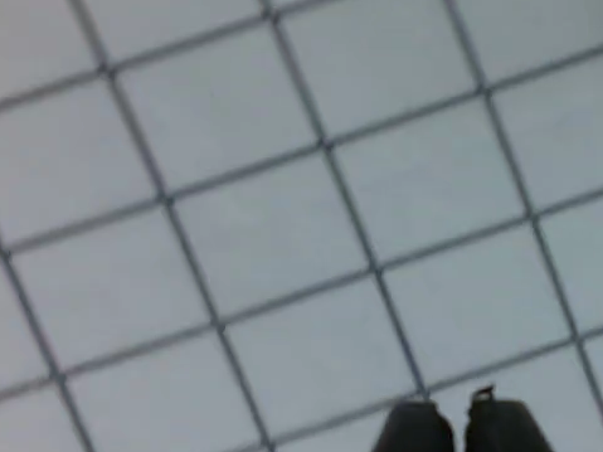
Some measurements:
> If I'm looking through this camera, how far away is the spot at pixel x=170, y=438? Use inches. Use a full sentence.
Seen from the camera, the spot at pixel x=170, y=438 lies at a depth of 13.1 inches.
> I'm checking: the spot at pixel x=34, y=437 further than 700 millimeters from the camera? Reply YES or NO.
NO
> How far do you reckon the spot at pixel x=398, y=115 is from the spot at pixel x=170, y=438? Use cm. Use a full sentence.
The distance separating the spot at pixel x=398, y=115 and the spot at pixel x=170, y=438 is roughly 11.3 centimeters.
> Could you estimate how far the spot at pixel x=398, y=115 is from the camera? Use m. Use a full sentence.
Measured from the camera, the spot at pixel x=398, y=115 is 0.312 meters away.
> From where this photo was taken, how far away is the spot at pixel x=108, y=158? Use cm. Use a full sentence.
Measured from the camera, the spot at pixel x=108, y=158 is 32.0 centimeters away.
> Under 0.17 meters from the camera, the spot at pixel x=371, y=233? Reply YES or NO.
NO
